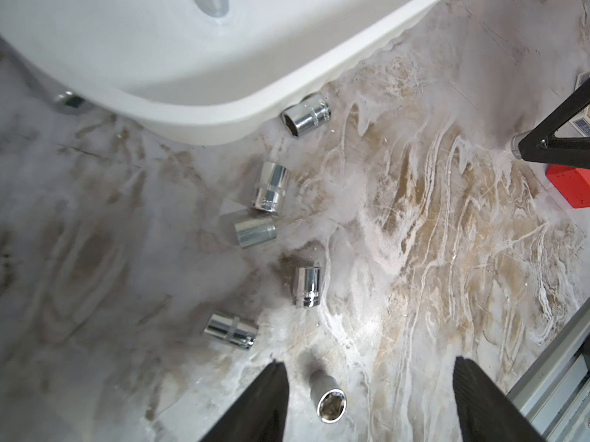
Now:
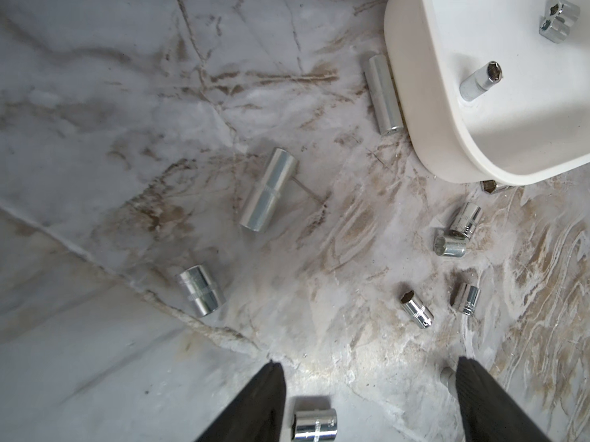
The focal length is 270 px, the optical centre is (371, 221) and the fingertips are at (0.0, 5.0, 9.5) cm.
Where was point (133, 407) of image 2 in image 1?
out of view
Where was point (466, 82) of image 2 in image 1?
out of view
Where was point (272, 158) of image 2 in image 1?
out of view
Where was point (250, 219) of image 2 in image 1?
out of view
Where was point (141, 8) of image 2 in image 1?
out of view
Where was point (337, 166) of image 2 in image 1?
[4, 188]
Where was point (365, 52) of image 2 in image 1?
out of view
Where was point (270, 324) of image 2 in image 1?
out of view
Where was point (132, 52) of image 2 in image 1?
out of view
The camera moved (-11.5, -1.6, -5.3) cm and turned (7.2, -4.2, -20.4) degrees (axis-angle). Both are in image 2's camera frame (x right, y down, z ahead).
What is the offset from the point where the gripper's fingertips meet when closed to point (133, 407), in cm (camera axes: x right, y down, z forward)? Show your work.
Match in image 1: out of view, so can't triangulate
Estimated depth: about 14.0 cm
Right of the camera: about -12.4 cm
Down from the camera: about 9.0 cm
From the fingertips = (right, down, depth) - fingertips = (-12.4, 9.0, 14.0) - (0.0, 5.0, 9.5) = (-12.4, 4.0, 4.5) cm
Would the fingertips close on that exact spot? no
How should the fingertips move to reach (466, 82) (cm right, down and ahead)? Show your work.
Match in image 1: out of view, so can't triangulate
Estimated depth: about 21.4 cm
Right of the camera: about 7.5 cm
Down from the camera: about -10.4 cm
From the fingertips = (right, down, depth) - fingertips = (7.5, -10.4, 21.4) - (0.0, 5.0, 9.5) = (7.5, -15.4, 11.9) cm
Would the fingertips close on that exact spot? no
